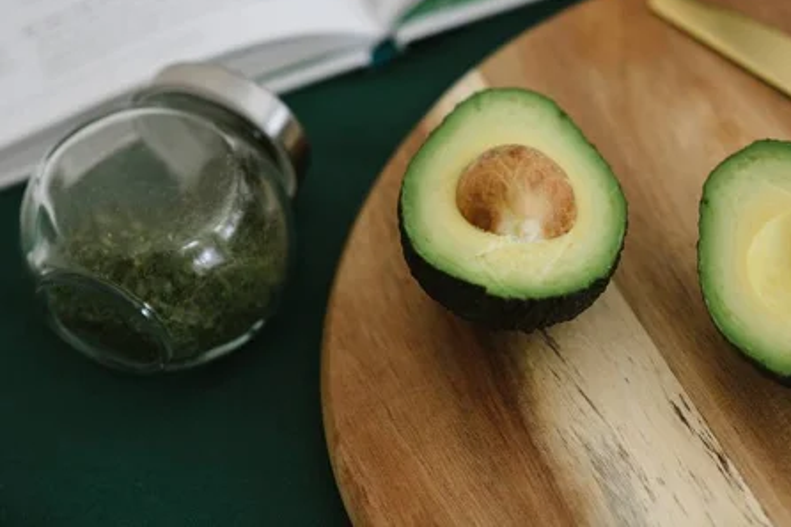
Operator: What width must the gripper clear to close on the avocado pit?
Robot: Close to 3.1 centimetres.
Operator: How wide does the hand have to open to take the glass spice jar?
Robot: I'd put it at 7.3 centimetres.
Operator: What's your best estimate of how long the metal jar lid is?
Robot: It's about 4.8 centimetres long.
